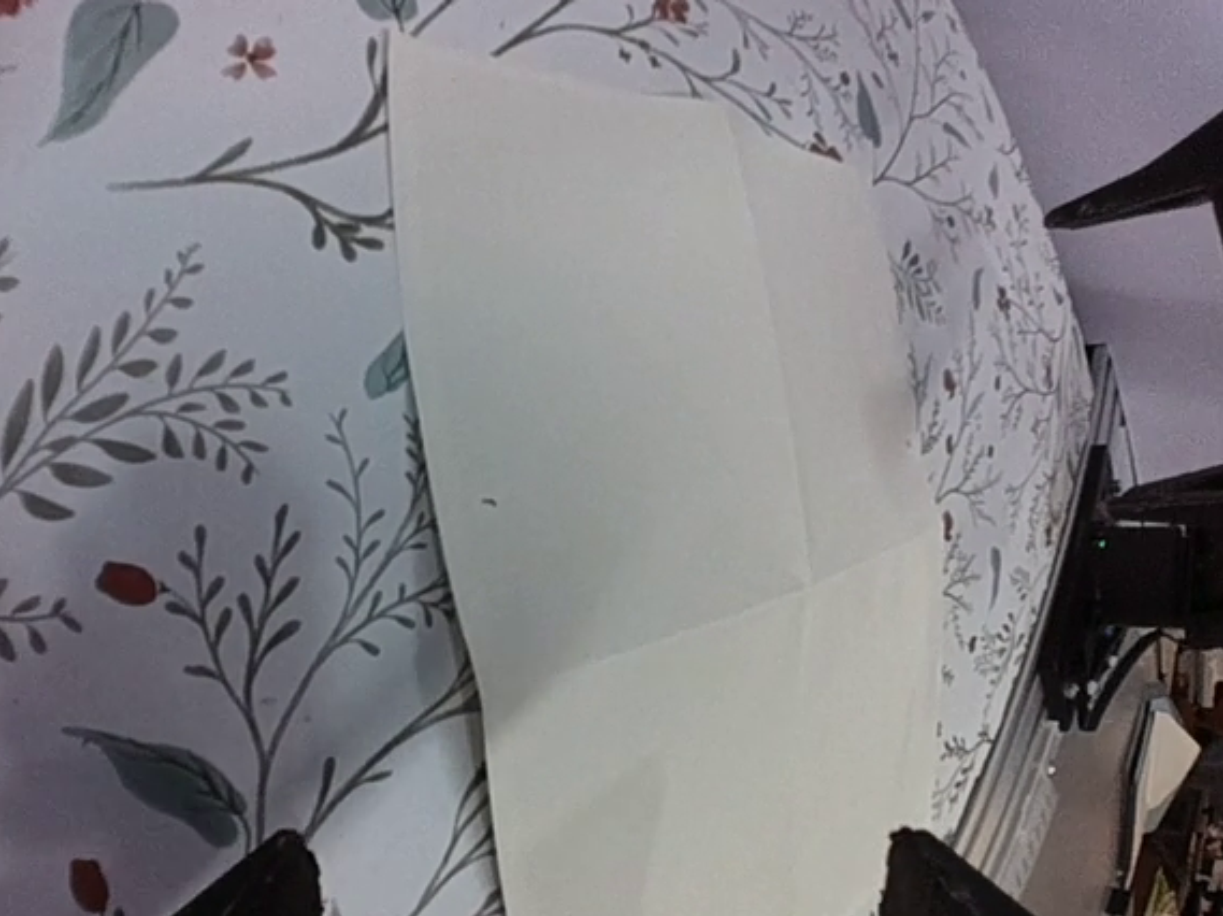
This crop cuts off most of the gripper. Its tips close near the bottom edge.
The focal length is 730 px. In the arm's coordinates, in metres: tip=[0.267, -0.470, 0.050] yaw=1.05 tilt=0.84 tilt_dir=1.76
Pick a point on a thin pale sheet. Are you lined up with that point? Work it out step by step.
Thin pale sheet: at (688, 525)
Going straight down, the gripper lands at: (450, 796)
Gap right in the image ≈ 0.062 m
Gap up in the image ≈ 0.051 m
Image right, in the arm's axes = (cos(yaw), sin(yaw)) = (cos(1.05), sin(1.05)) = (0.498, 0.867)
Image up, in the arm's axes = (-sin(yaw), cos(yaw)) = (-0.867, 0.498)
Move = gap right · image right + gap up · image up = 0.062 · (0.498, 0.867) + 0.051 · (-0.867, 0.498) = (-0.013, 0.079) m
Goal = tip + move = (0.267, -0.470) + (-0.013, 0.079) = (0.254, -0.391) m
Length of the move = √((-0.013)² + 0.079²) = 0.080 m
Lined up (within 0.02 m)? 0.080 ≥ 0.02, so no
